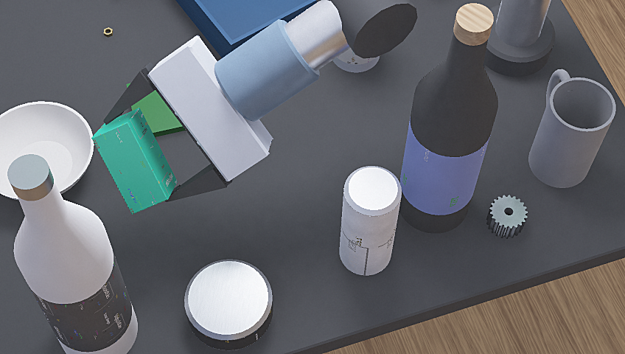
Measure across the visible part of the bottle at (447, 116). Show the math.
Real span ≈ 7.4 cm
Edge pixels: (412, 106), (491, 129)
Span in the image = √((491 − 412)² + (129 − 106)²) = 82 px
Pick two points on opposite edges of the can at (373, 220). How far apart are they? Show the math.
Real span ≈ 5.0 cm
Edge pixels: (342, 218), (395, 222)
Span in the image = √((395 − 342)² + (222 − 218)²) = 53 px
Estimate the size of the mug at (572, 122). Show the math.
Real span ≈ 12.3 cm
Edge pixels: (550, 185), (588, 78)
Span in the image = √((588 − 550)² + (185 − 78)²) = 114 px
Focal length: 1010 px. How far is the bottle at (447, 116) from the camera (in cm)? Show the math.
Distance from the camera = focal length × real span ÷ span in the image = 1010 × 7.4 ÷ 82 = 91.1 cm
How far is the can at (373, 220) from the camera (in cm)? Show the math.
Distance from the camera = focal length × real span ÷ span in the image = 1010 × 5.0 ÷ 53 = 95.3 cm
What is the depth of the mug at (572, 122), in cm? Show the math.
Distance from the camera = focal length × real span ÷ span in the image = 1010 × 12.3 ÷ 114 = 109.0 cm
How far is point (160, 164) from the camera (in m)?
0.968
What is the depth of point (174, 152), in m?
1.102
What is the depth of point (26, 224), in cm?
79.2
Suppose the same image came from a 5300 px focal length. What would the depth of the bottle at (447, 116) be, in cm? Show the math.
Distance from the camera = focal length × real span ÷ span in the image = 5300 × 7.4 ÷ 82 = 478.3 cm
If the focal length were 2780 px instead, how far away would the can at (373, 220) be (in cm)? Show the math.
Distance from the camera = focal length × real span ÷ span in the image = 2780 × 5.0 ÷ 53 = 262.3 cm
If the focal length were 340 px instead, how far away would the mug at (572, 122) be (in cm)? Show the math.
Distance from the camera = focal length × real span ÷ span in the image = 340 × 12.3 ÷ 114 = 36.7 cm
